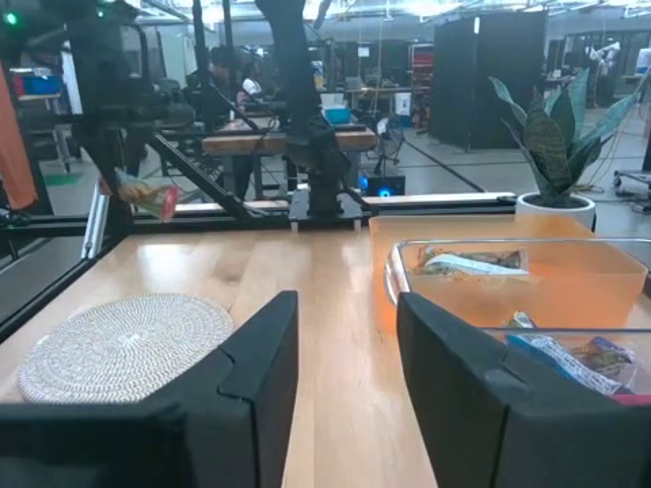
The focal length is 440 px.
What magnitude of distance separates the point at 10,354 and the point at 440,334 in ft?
1.55

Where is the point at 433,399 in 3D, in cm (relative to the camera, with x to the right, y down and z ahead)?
(2.1, 3.0, 8.5)

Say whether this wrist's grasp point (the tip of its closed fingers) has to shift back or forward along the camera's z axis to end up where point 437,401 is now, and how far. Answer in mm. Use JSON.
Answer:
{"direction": "back", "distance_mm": 27}

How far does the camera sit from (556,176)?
0.58m

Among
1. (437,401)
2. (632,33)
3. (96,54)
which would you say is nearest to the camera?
(437,401)

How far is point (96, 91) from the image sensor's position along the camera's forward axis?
481 millimetres

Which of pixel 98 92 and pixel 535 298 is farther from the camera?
pixel 98 92

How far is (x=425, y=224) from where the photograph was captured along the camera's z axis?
26.41 inches

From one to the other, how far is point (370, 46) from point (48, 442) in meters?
4.39

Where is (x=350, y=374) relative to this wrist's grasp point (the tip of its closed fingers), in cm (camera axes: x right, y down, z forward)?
(1.5, 9.5, 27.5)

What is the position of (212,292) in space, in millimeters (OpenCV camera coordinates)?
(-137, 58, 528)

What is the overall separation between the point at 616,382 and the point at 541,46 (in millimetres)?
4402

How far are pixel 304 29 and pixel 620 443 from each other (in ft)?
2.26

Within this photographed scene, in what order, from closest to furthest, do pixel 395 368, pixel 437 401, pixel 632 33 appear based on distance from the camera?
pixel 437 401, pixel 395 368, pixel 632 33

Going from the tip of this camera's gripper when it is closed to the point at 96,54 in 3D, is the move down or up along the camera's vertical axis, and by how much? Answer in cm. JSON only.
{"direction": "up", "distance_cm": 22.3}

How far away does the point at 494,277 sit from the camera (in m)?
0.40

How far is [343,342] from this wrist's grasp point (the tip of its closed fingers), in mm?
328

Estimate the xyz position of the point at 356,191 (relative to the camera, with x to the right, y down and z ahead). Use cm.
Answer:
(5.3, -9.1, 77.5)

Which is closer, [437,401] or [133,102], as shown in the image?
[437,401]

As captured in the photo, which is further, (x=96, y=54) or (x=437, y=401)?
(x=96, y=54)

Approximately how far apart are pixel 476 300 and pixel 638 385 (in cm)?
13.7

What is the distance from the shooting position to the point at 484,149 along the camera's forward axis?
14.140 ft

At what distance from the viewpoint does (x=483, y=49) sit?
13.071 feet

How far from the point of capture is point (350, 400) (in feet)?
1.16

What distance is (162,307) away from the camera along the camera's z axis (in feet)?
1.58

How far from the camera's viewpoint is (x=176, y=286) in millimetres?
545

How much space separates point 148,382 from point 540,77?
14.764 ft
